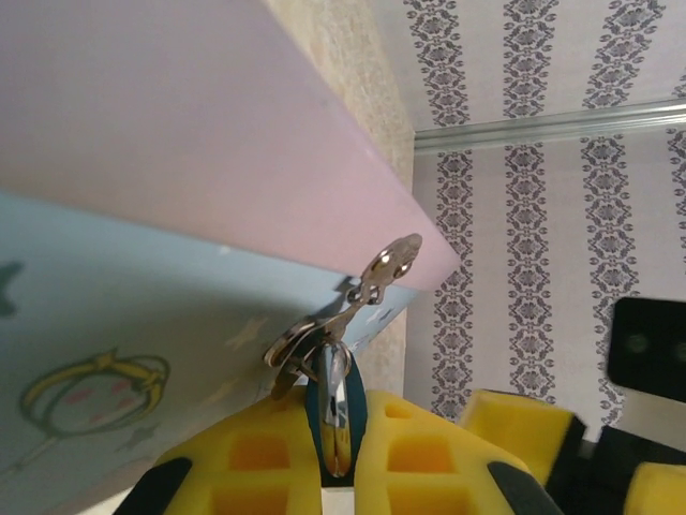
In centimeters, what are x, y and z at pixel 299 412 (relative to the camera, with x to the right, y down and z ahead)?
(-0.7, 2.8, 7.9)

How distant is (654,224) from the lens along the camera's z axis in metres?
0.713

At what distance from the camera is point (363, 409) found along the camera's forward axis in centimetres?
8.0

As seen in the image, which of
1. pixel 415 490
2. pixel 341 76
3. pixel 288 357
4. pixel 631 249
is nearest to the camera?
pixel 415 490

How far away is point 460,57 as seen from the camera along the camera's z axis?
685mm

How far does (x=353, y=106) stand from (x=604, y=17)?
1.357ft

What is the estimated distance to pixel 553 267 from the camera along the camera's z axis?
752mm

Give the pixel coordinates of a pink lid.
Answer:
(162,129)

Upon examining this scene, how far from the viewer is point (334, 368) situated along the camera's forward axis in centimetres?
7.7

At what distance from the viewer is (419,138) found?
0.890m

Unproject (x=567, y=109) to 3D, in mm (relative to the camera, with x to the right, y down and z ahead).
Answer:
(435, -284, 785)

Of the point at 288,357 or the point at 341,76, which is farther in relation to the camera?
the point at 341,76

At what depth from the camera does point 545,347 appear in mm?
721

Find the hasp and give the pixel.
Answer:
(391, 261)

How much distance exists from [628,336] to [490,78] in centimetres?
65.7

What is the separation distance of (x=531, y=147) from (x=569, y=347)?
38.9 cm

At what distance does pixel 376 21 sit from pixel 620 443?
58.9cm

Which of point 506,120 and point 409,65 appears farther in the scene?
point 506,120

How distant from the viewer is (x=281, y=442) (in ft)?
0.230
